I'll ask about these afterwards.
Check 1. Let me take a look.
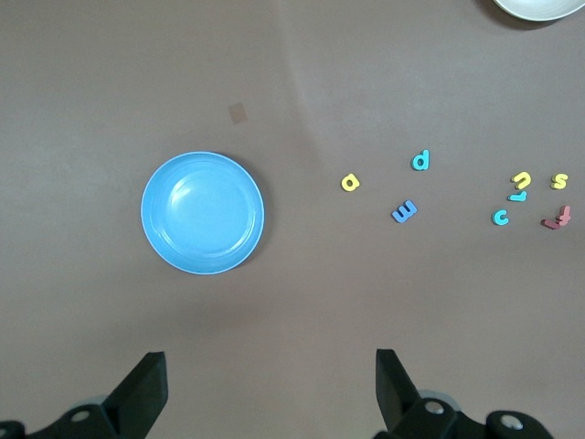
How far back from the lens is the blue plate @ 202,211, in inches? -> approximately 23.0in
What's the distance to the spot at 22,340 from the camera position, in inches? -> approximately 24.6in
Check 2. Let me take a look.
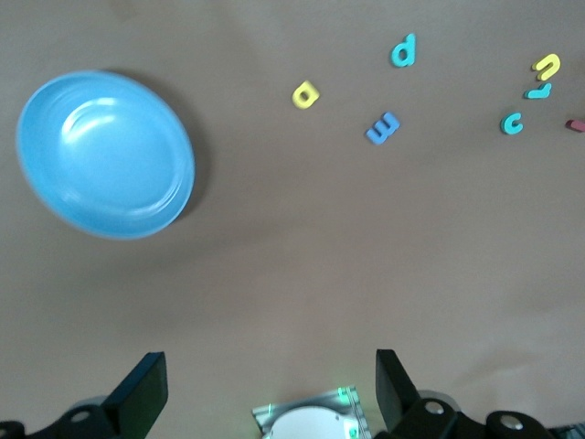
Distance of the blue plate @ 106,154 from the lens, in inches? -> approximately 16.9in
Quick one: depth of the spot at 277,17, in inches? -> approximately 14.9in
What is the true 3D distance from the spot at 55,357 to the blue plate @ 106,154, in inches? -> approximately 14.6in
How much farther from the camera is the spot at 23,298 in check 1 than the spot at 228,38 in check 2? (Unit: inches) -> 9.0in
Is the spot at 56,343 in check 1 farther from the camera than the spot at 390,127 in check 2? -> yep
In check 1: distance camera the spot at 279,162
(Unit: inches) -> approximately 22.7in
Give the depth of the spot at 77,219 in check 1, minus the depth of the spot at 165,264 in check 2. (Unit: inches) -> 3.5in
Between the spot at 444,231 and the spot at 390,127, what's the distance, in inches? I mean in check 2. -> approximately 6.9in
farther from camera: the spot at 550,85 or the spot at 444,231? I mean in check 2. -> the spot at 444,231
